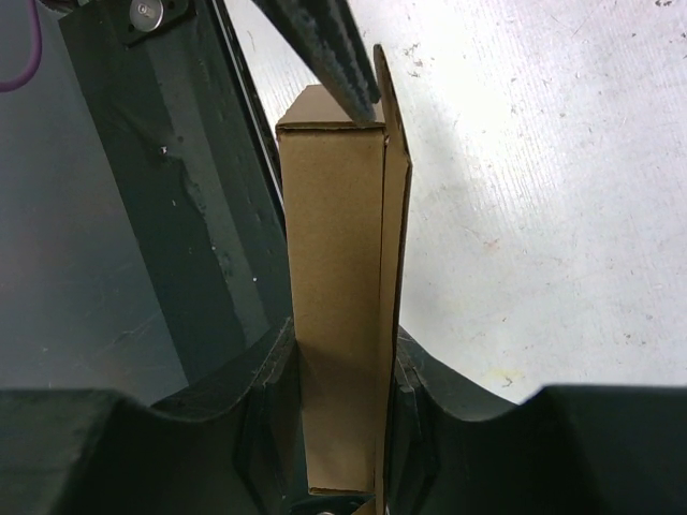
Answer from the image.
### At what distance from the camera does the spot at (476, 181) appear (metres)? Round it. Format: JSON
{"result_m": 0.29}

### What is the depth value of the spot at (412, 150) (metres)? Round it. Format: JSON
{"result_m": 0.30}

### In this picture, how far from the camera is the spot at (374, 140) (metres)? Round it. Format: JSON
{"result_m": 0.09}

### Guess how far the spot at (176, 488) is from the lens. (in metres) Round it. Format: JSON
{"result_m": 0.04}

### what depth is the spot at (464, 289) at
(in metres) Round it. Format: JSON
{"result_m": 0.31}

